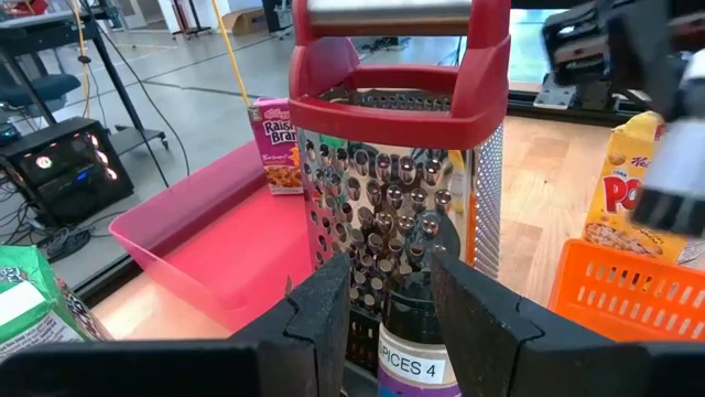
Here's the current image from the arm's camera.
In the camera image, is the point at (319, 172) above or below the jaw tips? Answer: In the camera image, the point at (319, 172) is above the jaw tips.
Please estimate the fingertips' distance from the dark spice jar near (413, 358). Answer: That's about 8.4 cm.
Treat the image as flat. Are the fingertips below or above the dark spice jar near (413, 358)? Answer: In the image, the fingertips are above the dark spice jar near (413, 358).
